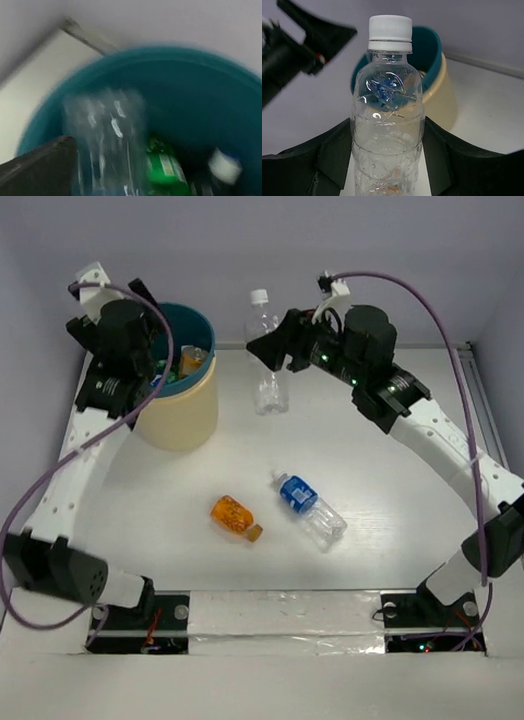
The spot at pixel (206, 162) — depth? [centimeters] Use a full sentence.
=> Relative to the camera, the spot at pixel (206, 162) sits at a depth of 37.6 cm.
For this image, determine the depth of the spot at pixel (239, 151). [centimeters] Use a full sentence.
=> In camera coordinates, the spot at pixel (239, 151) has a depth of 33.2 cm.
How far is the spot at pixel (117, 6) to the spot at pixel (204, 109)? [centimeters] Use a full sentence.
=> The spot at pixel (204, 109) lies at a distance from the spot at pixel (117, 6) of about 32.2 cm.
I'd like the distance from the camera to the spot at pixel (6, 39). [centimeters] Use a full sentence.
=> Seen from the camera, the spot at pixel (6, 39) lies at a depth of 56.0 cm.
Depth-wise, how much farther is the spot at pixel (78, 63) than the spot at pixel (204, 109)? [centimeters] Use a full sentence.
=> Depth-wise, the spot at pixel (78, 63) exceeds the spot at pixel (204, 109) by 30.3 cm.
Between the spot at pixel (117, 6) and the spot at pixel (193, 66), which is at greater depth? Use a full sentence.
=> As for the spot at pixel (117, 6) and the spot at pixel (193, 66), the farther away is the spot at pixel (117, 6).
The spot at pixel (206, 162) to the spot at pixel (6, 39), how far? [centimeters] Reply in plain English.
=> Straight-line distance, the spot at pixel (206, 162) to the spot at pixel (6, 39): 36.6 cm.
